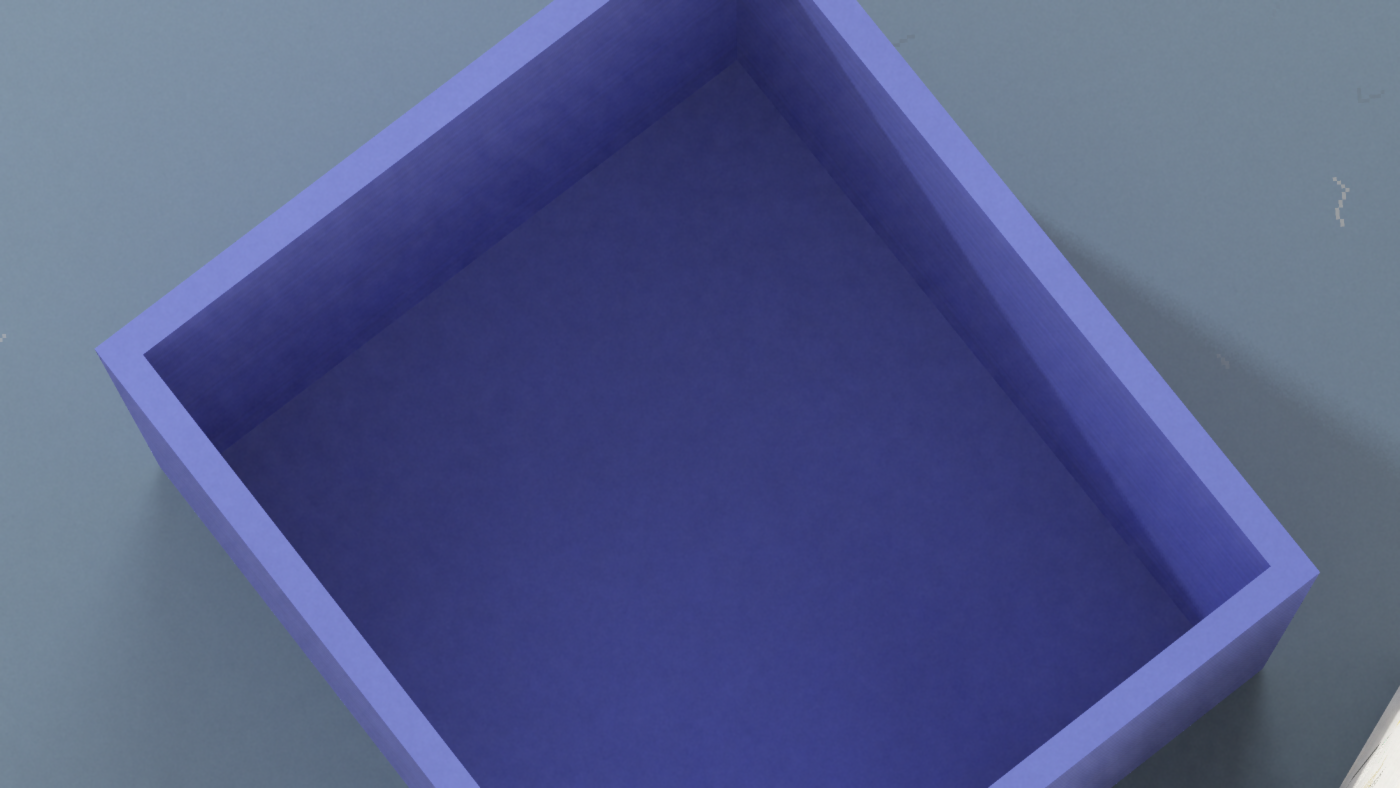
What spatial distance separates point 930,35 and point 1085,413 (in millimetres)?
79

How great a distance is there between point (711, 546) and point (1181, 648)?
0.103 m

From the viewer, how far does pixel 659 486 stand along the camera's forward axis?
82.4 centimetres

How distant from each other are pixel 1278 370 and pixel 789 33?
0.302ft

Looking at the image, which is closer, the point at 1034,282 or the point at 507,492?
the point at 1034,282

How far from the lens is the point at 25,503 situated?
0.827 meters

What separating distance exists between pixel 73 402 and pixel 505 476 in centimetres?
6.0

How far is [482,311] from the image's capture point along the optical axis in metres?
0.828

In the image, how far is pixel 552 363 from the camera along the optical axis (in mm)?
827

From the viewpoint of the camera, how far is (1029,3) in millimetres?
839

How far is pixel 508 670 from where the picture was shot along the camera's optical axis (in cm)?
81.9

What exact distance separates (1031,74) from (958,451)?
5.4 cm

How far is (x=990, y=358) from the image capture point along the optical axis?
2.681 feet

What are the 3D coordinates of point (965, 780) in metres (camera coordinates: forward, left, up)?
(0.816, -0.036, -0.052)

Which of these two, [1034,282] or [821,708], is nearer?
[1034,282]

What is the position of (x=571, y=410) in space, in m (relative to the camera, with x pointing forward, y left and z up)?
(0.826, 0.017, -0.002)

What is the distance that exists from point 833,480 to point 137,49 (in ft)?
0.372

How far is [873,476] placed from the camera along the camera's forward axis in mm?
824

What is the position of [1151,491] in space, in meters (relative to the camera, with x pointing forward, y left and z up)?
(0.777, -0.058, -0.012)

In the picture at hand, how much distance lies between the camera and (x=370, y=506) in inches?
32.43
